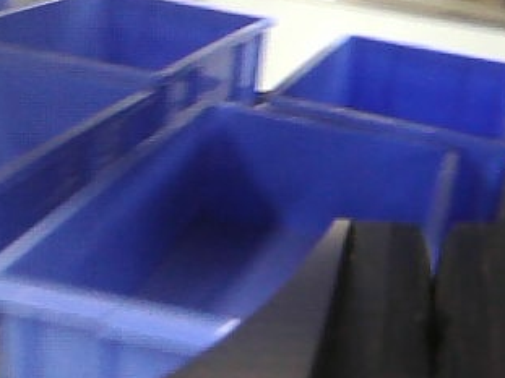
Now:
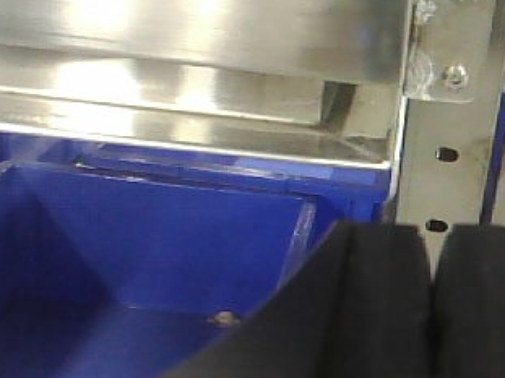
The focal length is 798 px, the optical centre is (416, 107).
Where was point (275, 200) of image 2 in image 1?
[420, 150]
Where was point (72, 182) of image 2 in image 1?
[254, 122]
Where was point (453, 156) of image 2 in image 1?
out of view
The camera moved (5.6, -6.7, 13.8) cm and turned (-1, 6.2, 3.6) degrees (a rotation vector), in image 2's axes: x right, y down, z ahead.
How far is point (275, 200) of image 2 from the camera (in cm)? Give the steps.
Same point in image 1: (420, 150)
Lens distortion: small
Without the rotation = (420, 150) rotated by (1, -6.2, -3.6) degrees = (336, 139)
Parallax in x = 336 − 275 = 61 px
Pixels from centre = 336 − 416 = -80 px
Depth = (focal length × move right − pixels from centre × move ahead) / parallax = (798 × 5.6 − (-80) × 13.8) / 61 = (4468.8 − (-1104)) / 61 = 5572.8 / 61 = 91.4 cm
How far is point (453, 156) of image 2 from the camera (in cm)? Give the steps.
Same point in image 1: out of view, so can't triangulate
Estimated depth ≈ 45.3 cm
